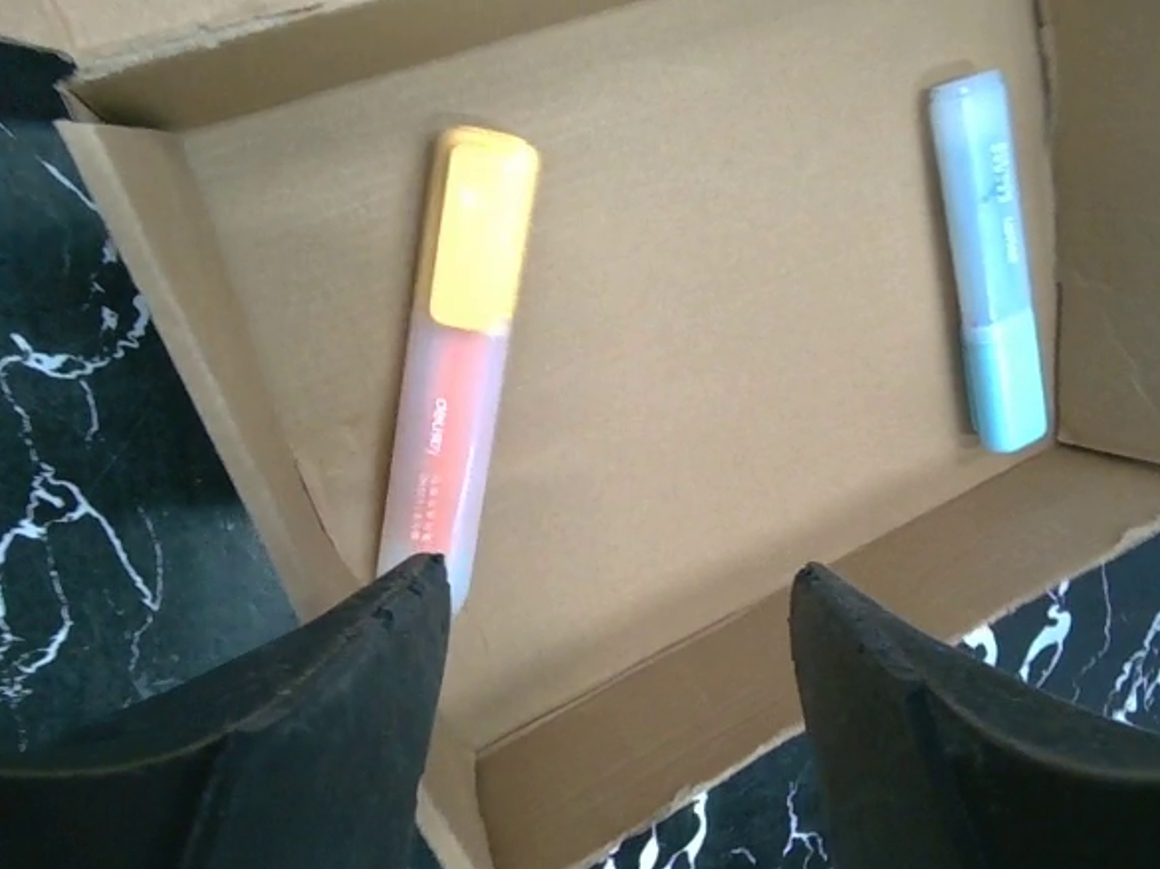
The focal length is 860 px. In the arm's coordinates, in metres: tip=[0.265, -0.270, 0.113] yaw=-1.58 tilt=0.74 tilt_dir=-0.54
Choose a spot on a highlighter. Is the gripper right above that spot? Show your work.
Highlighter: at (484, 177)
Going straight down, the gripper lands at: (490, 478)
Gap right in the picture ≈ -0.001 m
Gap up in the picture ≈ 0.071 m
Picture right, in the arm's axes = (cos(yaw), sin(yaw)) = (cos(-1.58), sin(-1.58)) = (-0.009, -1.000)
Picture up, in the arm's axes = (-sin(yaw), cos(yaw)) = (1.000, -0.009)
Move = gap right · picture right + gap up · picture up = -0.001 · (-0.009, -1.000) + 0.071 · (1.000, -0.009) = (0.071, 0.000) m
New position = tip + move = (0.265, -0.270) + (0.071, 0.000) = (0.336, -0.270) m
Length of the move = √(0.071² + 0.000²) = 0.071 m
Lined up (within 0.02 m)? 0.071 ≥ 0.02, so no
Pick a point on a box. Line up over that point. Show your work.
Box: at (734, 435)
Going straight down, the gripper lands at: (490, 478)
Gap right in the picture ≈ 0.079 m
Gap up in the picture ≈ 0.002 m
Picture right, in the arm's axes = (cos(yaw), sin(yaw)) = (cos(-1.58), sin(-1.58)) = (-0.009, -1.000)
Picture up, in the arm's axes = (-sin(yaw), cos(yaw)) = (1.000, -0.009)
Move = gap right · picture right + gap up · picture up = 0.079 · (-0.009, -1.000) + 0.002 · (1.000, -0.009) = (0.001, -0.079) m
New position = tip + move = (0.265, -0.270) + (0.001, -0.079) = (0.266, -0.349) m
Length of the move = √(0.001² + (-0.079)²) = 0.079 m
Lined up to begin with (within 0.02 m)? 0.079 ≥ 0.02, so no
